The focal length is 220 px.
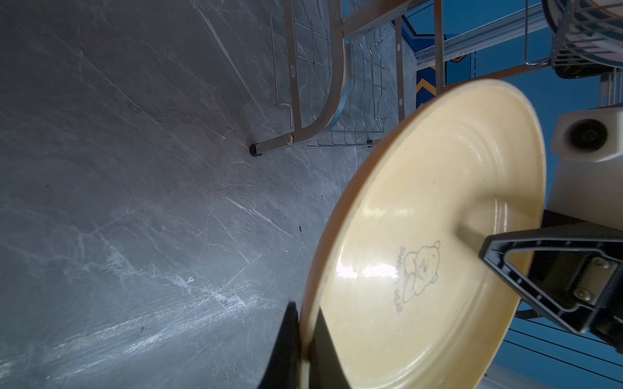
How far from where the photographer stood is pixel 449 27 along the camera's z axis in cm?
65.5

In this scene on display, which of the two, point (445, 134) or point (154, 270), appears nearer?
point (445, 134)

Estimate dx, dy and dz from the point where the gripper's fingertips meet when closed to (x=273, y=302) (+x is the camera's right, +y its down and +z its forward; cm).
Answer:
(-4.3, 10.1, 22.3)

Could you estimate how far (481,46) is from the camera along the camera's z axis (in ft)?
2.16

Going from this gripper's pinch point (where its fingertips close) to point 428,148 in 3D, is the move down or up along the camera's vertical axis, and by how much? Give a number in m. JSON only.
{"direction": "up", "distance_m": 0.071}

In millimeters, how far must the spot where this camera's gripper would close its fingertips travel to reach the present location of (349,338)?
33

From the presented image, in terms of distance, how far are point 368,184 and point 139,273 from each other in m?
0.23

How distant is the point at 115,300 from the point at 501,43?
99.9 centimetres

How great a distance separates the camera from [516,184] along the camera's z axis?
154 millimetres

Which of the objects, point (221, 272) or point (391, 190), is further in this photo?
point (221, 272)

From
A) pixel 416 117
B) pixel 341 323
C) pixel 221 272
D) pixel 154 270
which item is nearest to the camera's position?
pixel 416 117

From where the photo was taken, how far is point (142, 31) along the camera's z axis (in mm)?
202

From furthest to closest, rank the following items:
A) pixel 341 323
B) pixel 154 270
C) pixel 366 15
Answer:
1. pixel 154 270
2. pixel 366 15
3. pixel 341 323

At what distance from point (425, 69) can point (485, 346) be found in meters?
0.85

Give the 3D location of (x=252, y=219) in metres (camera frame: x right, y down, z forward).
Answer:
(-0.068, 0.035, 0.290)

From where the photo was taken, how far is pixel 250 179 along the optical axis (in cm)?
28.6

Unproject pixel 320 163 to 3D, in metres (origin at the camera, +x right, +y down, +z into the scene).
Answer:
(0.030, -0.045, 0.387)

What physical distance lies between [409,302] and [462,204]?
0.229 feet

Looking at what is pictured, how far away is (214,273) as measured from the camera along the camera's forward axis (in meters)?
0.26

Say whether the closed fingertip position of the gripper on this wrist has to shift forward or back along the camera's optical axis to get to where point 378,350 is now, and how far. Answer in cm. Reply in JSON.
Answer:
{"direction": "forward", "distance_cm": 3.2}

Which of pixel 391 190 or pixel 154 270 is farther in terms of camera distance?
pixel 154 270

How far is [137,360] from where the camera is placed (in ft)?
0.67

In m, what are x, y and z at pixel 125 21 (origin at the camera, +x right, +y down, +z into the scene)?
(-0.158, -0.141, 0.193)

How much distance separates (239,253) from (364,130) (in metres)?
0.37

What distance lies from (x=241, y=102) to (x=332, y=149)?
0.19 meters

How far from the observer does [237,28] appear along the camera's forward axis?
0.27 meters

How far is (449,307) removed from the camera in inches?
6.42
